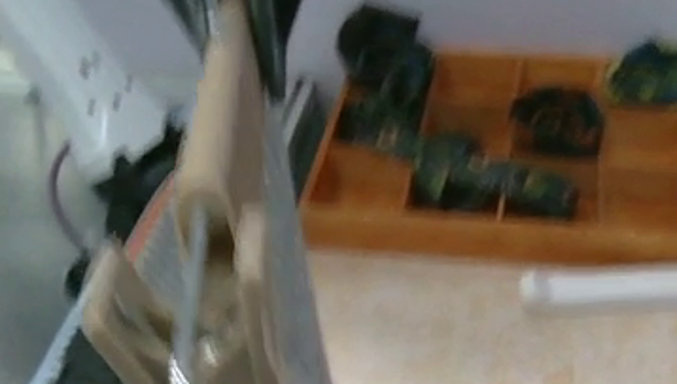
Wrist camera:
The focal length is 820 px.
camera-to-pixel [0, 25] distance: 58.5 centimetres.
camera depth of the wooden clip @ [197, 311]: 11.9 centimetres.
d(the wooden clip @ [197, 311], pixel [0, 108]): 90.7 centimetres.
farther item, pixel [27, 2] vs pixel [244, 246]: Pixel [27, 2].
